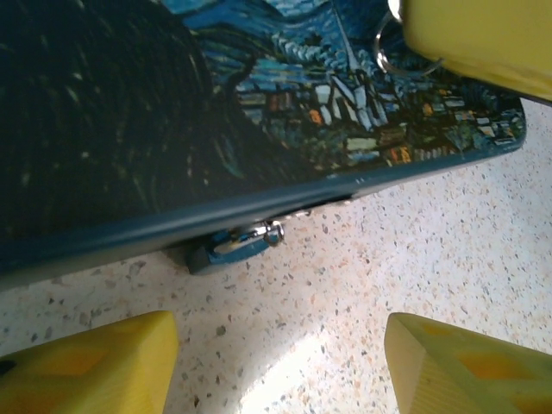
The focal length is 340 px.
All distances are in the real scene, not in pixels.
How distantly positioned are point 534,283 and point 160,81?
0.272 m

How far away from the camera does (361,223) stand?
0.535 ft

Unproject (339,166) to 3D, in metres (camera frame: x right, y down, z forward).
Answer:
(0.012, -0.007, 0.061)

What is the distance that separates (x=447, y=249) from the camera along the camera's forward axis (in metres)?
0.190

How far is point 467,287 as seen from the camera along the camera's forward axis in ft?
0.626

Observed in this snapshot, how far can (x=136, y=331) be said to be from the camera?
77 mm

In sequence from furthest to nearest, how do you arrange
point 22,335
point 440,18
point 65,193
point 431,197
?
point 431,197
point 22,335
point 440,18
point 65,193

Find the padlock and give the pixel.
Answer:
(269, 232)

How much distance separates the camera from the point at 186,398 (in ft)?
0.356

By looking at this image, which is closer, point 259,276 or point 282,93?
point 282,93

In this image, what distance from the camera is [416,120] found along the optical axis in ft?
0.244

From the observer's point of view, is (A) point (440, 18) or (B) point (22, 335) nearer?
(A) point (440, 18)

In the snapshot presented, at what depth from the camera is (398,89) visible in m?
0.073

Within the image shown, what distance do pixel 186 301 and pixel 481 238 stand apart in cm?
18.6

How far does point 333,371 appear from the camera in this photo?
137 millimetres

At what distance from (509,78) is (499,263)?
0.615 feet

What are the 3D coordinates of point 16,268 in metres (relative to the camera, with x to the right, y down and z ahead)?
(-0.030, 0.007, 0.038)

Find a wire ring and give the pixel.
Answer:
[381, 56]

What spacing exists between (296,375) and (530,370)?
0.279 ft
